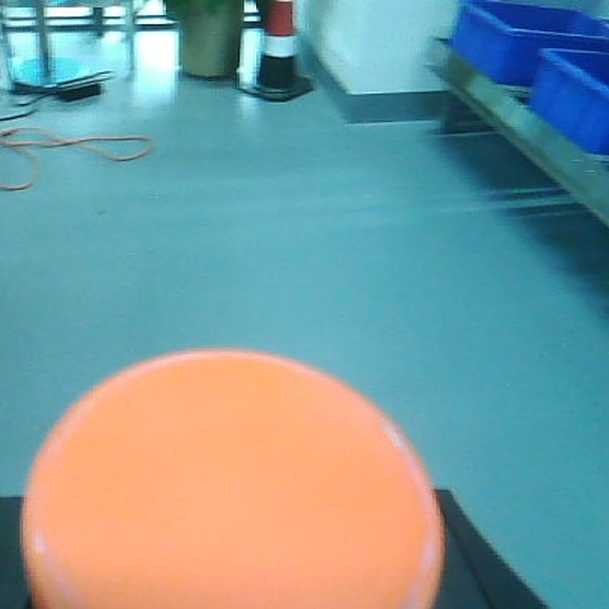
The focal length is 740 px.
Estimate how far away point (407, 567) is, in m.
0.082
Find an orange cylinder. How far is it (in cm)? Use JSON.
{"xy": [231, 498], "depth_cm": 8.8}
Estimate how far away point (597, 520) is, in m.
1.424
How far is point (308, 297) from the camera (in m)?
2.001
